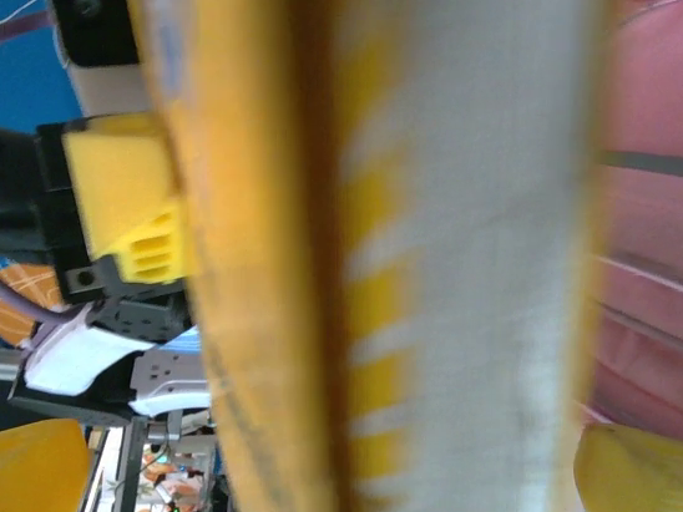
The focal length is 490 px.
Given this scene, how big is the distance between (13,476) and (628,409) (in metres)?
0.280

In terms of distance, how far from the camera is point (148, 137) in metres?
0.114

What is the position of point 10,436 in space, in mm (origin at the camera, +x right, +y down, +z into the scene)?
(-56, 30, 78)

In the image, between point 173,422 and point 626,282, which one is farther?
point 173,422

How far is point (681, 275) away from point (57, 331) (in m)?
0.423

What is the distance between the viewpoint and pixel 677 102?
261 millimetres

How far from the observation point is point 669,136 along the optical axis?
26.1 centimetres

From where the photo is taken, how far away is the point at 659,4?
286 millimetres

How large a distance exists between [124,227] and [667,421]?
0.261 m

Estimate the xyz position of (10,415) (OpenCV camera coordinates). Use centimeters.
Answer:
(-54.1, 26.1, 76.5)

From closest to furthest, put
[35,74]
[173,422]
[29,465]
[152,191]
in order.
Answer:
1. [29,465]
2. [152,191]
3. [35,74]
4. [173,422]

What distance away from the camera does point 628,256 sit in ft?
0.870

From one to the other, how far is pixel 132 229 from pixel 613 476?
113 millimetres

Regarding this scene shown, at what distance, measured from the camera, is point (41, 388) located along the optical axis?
43.2 centimetres

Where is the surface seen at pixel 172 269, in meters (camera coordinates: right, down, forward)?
(-0.052, 0.004, 0.147)

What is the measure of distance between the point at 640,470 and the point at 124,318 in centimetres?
29.8

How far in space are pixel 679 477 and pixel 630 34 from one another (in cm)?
30.9

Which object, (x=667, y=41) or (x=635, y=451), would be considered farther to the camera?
(x=667, y=41)

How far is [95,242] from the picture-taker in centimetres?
12.4

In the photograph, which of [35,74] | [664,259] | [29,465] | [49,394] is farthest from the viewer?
[35,74]

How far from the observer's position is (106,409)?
462 millimetres

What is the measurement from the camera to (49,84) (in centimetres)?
59.0

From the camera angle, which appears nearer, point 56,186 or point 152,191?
point 152,191
